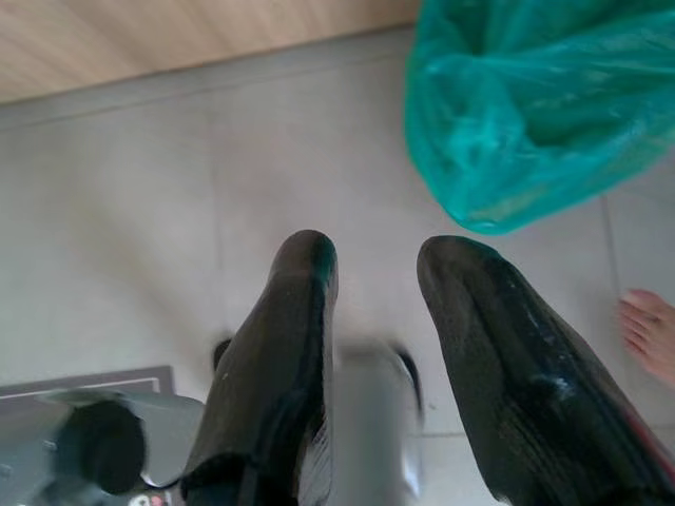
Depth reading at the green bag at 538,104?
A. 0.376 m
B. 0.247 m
A. 0.376 m
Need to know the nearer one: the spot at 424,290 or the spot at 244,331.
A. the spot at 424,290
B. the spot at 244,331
B. the spot at 244,331
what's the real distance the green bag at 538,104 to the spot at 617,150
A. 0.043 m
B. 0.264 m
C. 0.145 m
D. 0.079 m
D. 0.079 m
